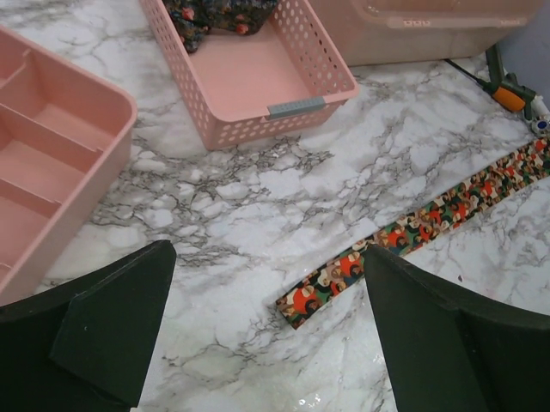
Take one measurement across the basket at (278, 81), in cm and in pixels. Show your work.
Actual size ≈ 21.6 cm
Opposite edges: (178, 85), (320, 22)
Size in pixels = √((320 - 178)² + (85 - 22)²) = 155 px
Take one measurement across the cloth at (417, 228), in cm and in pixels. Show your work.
Actual size ≈ 4.8 cm
Opposite edges: (408, 214), (426, 243)
Size in pixels = √((426 - 408)² + (243 - 214)²) = 34 px
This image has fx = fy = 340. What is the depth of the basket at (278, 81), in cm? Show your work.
Distance = focal length × actual size / size in pixels = 340 × 21.6 / 155 = 47.4 cm
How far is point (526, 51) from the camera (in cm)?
72.3
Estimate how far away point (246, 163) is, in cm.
43.9
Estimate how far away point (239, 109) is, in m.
0.464
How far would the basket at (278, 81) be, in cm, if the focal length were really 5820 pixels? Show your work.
Distance = focal length × actual size / size in pixels = 5820 × 21.6 / 155 = 811.0 cm
